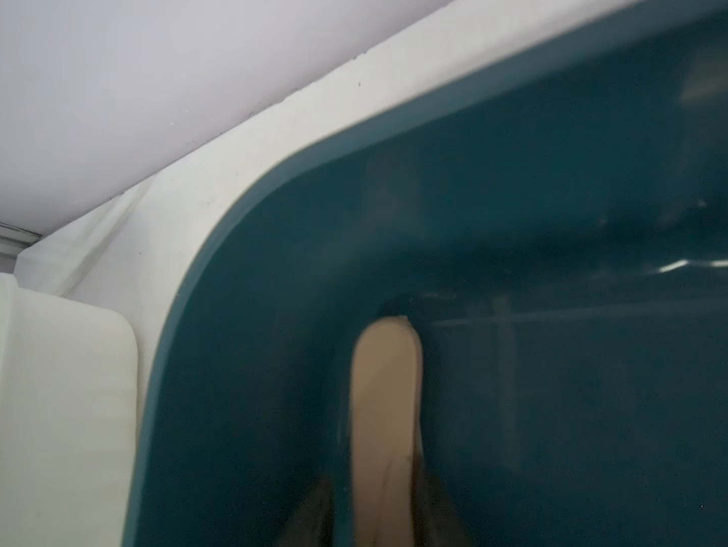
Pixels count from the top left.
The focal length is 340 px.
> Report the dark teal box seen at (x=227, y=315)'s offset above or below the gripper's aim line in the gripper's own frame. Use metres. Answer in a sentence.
In gripper coordinates, the vertical correction needed to align with the dark teal box seen at (x=227, y=315) is 0.045 metres up.
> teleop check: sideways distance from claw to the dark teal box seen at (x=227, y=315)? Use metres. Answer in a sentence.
The TCP must translate sideways to align with the dark teal box seen at (x=227, y=315), by 0.037 metres to the left.
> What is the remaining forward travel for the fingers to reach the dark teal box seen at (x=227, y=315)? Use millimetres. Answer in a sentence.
The forward distance from the fingertips along the gripper's axis to the dark teal box seen at (x=227, y=315) is 14 millimetres.
